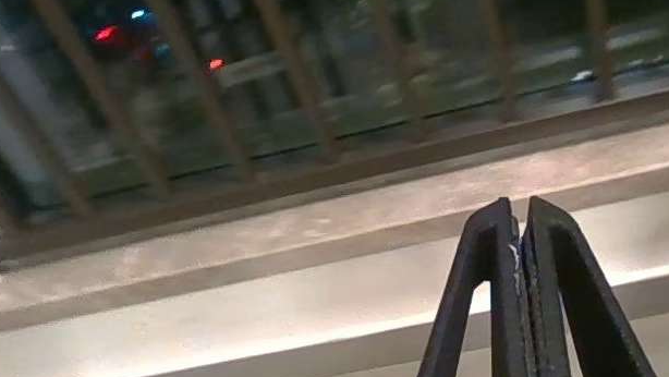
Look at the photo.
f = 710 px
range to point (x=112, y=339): 112.0 cm
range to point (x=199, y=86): 95.0 cm
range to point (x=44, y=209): 116.1 cm
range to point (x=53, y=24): 94.0 cm
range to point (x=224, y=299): 104.5 cm
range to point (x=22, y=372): 118.3 cm
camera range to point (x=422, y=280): 98.7 cm
